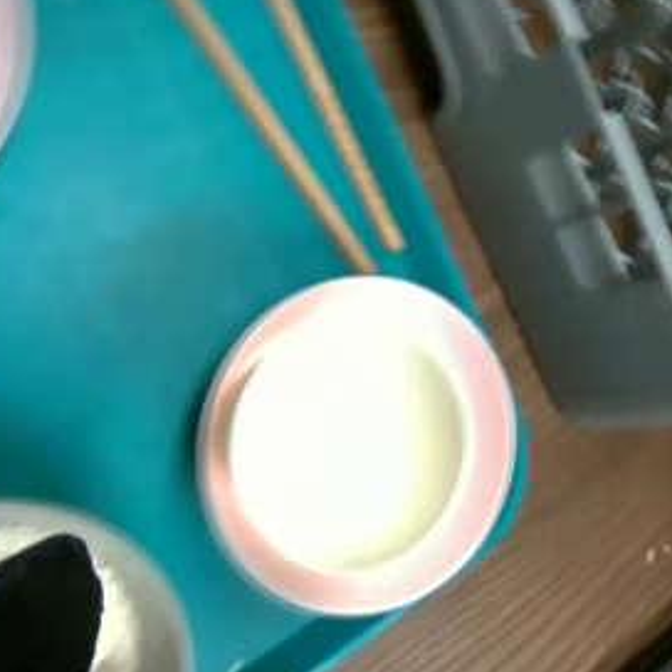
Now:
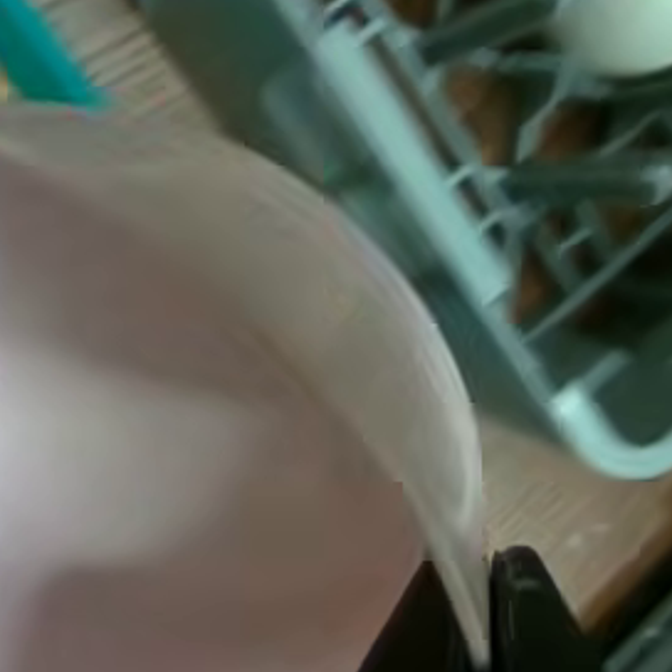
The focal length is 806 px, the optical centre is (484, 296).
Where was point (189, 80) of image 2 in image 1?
[448, 161]
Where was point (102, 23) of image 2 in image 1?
[406, 118]
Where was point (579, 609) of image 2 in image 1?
[652, 613]
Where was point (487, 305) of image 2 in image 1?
out of view
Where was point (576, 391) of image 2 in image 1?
out of view
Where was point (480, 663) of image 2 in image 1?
on the gripper
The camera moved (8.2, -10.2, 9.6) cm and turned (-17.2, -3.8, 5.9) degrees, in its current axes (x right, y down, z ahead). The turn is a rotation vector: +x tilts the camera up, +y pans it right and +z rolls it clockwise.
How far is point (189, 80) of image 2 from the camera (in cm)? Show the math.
In image 1: (448, 161)
Lens distortion: small
Without the rotation = (448, 161) rotated by (17.2, 3.8, -5.9) degrees = (472, -107)
Disparity in x = 472 - 189 = 283 px
Pixels from centre = 472 - 484 = -12 px
Depth = (focal length * move right - pixels from centre * move ahead) / disparity = (806 * 8.2 - (-12) * 9.6) / 283 = (6609.2 - (-115.2)) / 283 = 6724.4 / 283 = 23.8 cm
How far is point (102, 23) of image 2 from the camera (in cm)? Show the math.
In image 1: (406, 118)
Lens distortion: small
Without the rotation = (406, 118) rotated by (17.2, 3.8, -5.9) degrees = (420, -153)
Disparity in x = 420 - 102 = 318 px
Pixels from centre = 420 - 484 = -64 px
Depth = (focal length * move right - pixels from centre * move ahead) / disparity = (806 * 8.2 - (-64) * 9.6) / 318 = (6609.2 - (-614.4)) / 318 = 7223.6 / 318 = 22.7 cm
